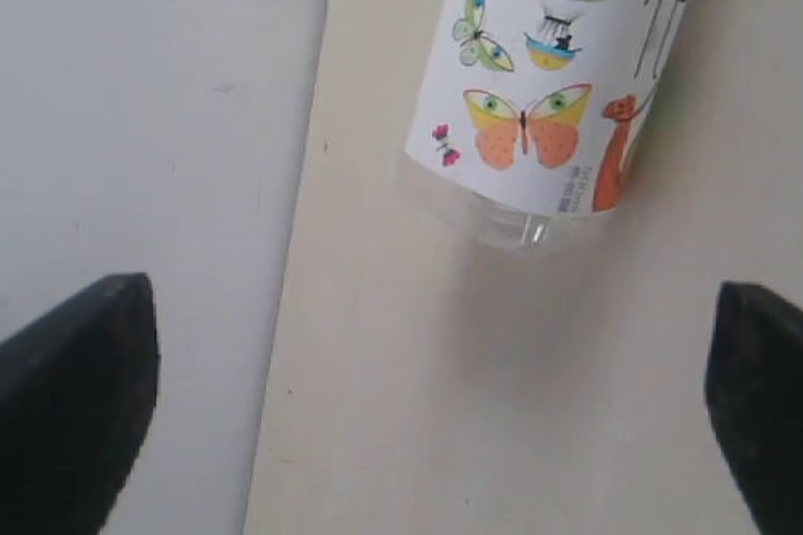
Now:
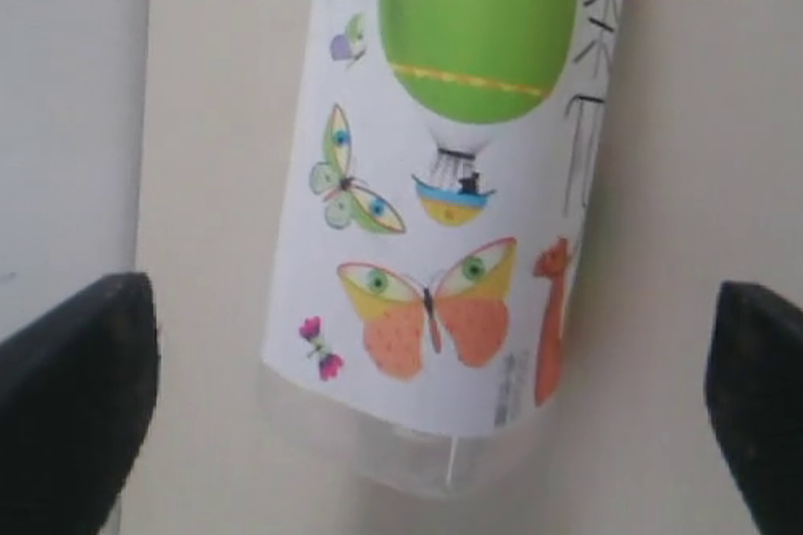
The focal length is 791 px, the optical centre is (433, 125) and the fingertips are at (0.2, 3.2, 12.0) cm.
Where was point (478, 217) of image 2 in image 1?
[566, 66]
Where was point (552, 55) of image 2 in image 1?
out of view
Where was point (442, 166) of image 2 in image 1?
[546, 28]
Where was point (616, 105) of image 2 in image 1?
[698, 4]
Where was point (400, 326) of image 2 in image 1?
[501, 135]
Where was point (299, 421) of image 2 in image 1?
[425, 194]
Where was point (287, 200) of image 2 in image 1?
[435, 43]
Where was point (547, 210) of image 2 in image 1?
[620, 70]
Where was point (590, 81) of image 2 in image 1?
out of view
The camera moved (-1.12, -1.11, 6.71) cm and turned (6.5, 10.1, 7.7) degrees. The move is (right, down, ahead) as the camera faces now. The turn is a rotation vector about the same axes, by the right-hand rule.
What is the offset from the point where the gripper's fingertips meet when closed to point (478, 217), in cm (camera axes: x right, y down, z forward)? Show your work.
Match in image 1: (566, 66)
Lens distortion: small
Corrected for the turn = (566, 66) rotated by (-6.5, -10.1, -7.7) degrees = (422, 148)
Parallax in y = 148 - 217 = -69 px
Pixels from centre = 148 - 125 = 23 px
Depth = (focal length * move down - pixels from centre * move ahead) / parallax = (791 * (-1.11) - 23 * 6.71) / (-69) = (-878.01 - 154.33) / (-69) = -1032.34 / (-69) = 15.0 cm
Right of the camera = (x - centre x) * depth / focal length = (478 - 433) * 15.0 / 791 = 0.9 cm
Down from the camera = (y - centre y) * depth / focal length = (217 - 125) * 15.0 / 791 = 1.7 cm
From the fingertips = (right, down, depth) - fingertips = (0.9, 1.7, 15.0) - (0.2, 3.2, 12.0) = (0.7, -1.5, 3.0) cm
Between the fingers? no
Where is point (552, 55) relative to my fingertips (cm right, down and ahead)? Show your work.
Match in image 1: out of view, so can't triangulate
Depth: about 15.3 cm
Right of the camera = (x - centre x) * depth / focal length = (552 - 433) * 15.3 / 791 = 2.3 cm
Down from the camera = (y - centre y) * depth / focal length = (55 - 125) * 15.3 / 791 = -1.4 cm
From the fingertips = (right, down, depth) - fingertips = (2.3, -1.4, 15.3) - (0.2, 3.2, 12.0) = (2.1, -4.6, 3.3) cm
Between the fingers? no
